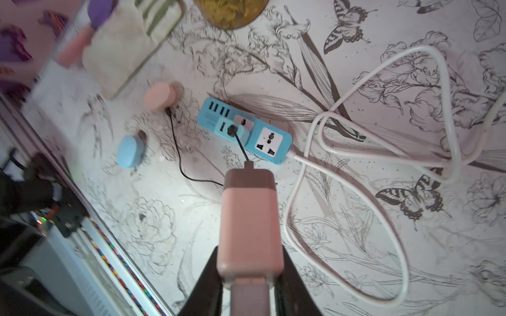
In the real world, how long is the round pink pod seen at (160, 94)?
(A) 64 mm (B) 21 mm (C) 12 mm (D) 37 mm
(A) 64 mm
